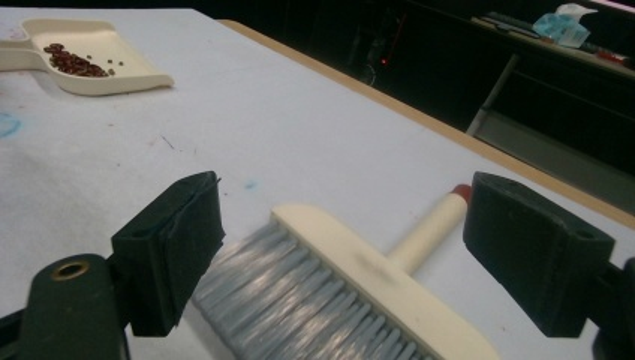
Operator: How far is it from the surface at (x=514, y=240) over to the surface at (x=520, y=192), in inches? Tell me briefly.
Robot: The real-world distance between the surface at (x=514, y=240) and the surface at (x=520, y=192) is approximately 0.5 inches.
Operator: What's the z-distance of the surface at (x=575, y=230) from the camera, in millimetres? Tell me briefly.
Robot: The camera sees the surface at (x=575, y=230) at a depth of 66 millimetres.
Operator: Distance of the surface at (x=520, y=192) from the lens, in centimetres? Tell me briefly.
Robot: The range from the camera to the surface at (x=520, y=192) is 8.2 centimetres.
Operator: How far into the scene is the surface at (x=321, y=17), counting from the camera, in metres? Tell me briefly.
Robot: In this image, the depth of the surface at (x=321, y=17) is roughly 1.439 metres.
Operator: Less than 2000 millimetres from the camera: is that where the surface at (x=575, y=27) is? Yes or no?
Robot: yes
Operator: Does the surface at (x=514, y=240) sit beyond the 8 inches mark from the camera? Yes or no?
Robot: no
